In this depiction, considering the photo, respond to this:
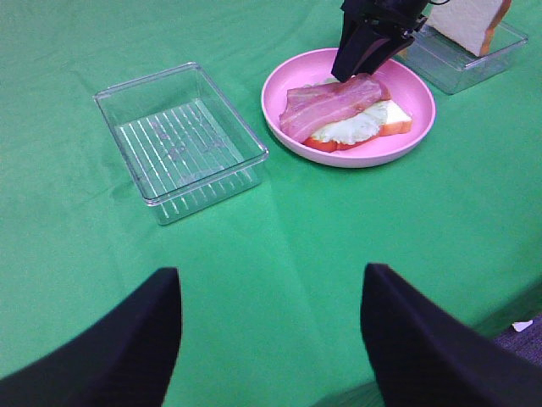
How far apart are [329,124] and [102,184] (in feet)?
0.869

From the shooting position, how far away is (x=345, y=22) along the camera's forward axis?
46.6 cm

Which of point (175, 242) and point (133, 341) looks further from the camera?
point (175, 242)

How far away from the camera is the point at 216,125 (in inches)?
20.67

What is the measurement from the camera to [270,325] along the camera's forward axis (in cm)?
36.3

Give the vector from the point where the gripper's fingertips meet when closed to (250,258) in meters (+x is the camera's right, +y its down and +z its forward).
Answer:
(-0.018, 0.039, 0.284)

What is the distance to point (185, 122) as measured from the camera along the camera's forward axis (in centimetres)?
53.0

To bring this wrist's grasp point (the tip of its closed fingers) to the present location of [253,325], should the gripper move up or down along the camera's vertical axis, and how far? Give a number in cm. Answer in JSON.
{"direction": "down", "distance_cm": 8.9}

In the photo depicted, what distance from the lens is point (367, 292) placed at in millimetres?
114

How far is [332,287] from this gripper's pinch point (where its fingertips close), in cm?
27.9

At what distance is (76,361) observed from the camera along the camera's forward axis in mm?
72

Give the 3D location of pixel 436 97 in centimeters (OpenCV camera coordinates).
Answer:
(22.4, -11.6, 56.3)

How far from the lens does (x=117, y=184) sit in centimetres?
46.5

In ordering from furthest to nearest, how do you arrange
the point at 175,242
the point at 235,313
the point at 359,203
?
the point at 359,203 → the point at 175,242 → the point at 235,313

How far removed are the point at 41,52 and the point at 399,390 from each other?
27.55 inches

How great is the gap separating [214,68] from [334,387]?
447mm

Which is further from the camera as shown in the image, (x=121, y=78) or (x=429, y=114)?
(x=121, y=78)

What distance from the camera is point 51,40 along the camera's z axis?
65.5 centimetres

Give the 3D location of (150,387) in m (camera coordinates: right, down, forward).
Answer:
(-0.026, 0.045, 0.093)

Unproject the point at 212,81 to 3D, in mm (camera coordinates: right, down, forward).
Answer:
(-69, -125, 508)

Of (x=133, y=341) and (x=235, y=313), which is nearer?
(x=133, y=341)

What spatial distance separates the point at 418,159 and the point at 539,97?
0.218 m

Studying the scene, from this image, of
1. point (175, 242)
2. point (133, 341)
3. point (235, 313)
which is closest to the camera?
point (133, 341)

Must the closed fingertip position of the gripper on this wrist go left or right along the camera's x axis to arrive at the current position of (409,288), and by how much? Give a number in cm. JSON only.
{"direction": "right", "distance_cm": 3.4}

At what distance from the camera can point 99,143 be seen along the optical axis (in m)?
0.507

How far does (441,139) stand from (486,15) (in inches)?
8.40

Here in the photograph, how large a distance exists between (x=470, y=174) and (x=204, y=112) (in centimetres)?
32.9
